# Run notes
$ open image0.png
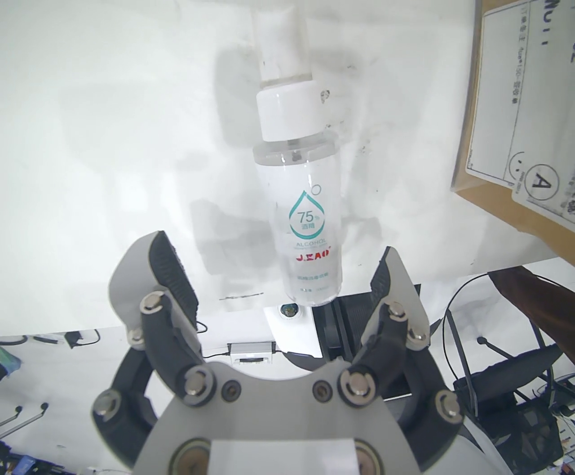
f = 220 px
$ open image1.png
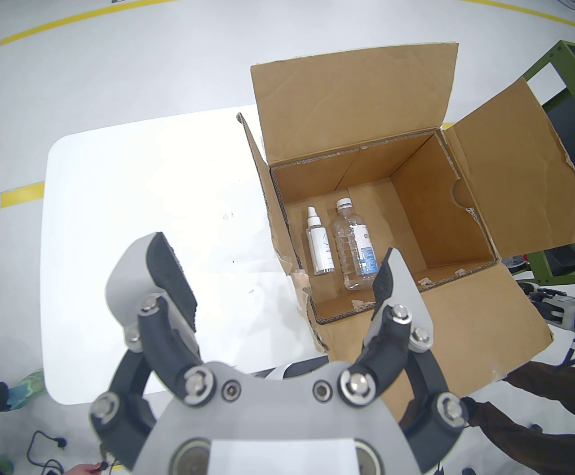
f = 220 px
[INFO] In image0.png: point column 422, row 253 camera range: 16 cm.
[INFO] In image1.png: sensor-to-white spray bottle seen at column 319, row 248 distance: 41 cm.
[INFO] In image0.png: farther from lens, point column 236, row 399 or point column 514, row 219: Point column 514, row 219.
